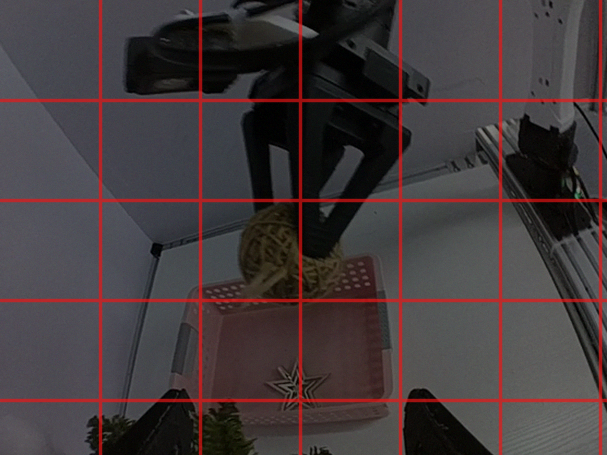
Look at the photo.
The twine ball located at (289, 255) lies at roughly 174 mm from the camera.
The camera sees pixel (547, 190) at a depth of 498 mm.
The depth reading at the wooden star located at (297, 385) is 481 mm.
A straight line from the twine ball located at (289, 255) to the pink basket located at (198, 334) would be 422 mm long.
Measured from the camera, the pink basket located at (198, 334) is 537 mm away.
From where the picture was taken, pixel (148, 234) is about 810 mm away.
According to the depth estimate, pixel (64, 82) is 526 mm from the camera.
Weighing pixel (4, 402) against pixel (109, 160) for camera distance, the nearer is pixel (4, 402).
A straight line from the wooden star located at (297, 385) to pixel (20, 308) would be 425 mm long.
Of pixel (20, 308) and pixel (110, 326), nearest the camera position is pixel (20, 308).
